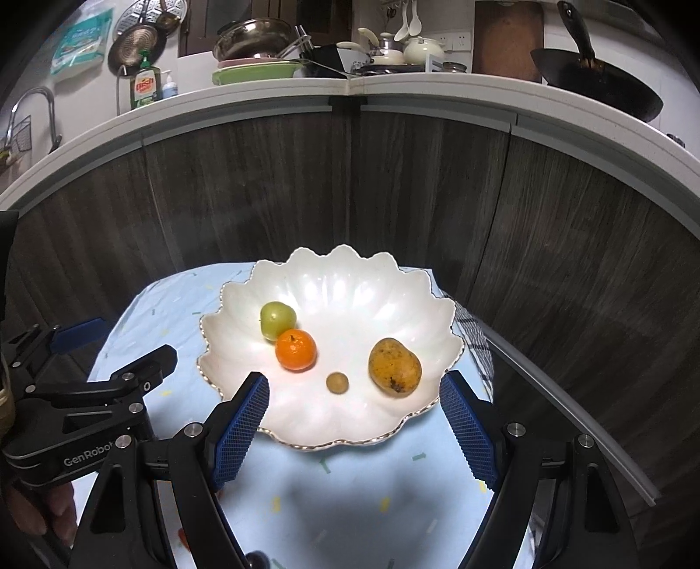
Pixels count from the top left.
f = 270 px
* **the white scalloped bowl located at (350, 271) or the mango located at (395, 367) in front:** mango
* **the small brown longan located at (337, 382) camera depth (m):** 0.273
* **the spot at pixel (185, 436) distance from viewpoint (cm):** 6.5
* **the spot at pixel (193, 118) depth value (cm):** 34.1
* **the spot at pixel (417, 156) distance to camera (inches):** 16.3
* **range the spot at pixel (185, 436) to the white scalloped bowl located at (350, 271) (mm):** 334
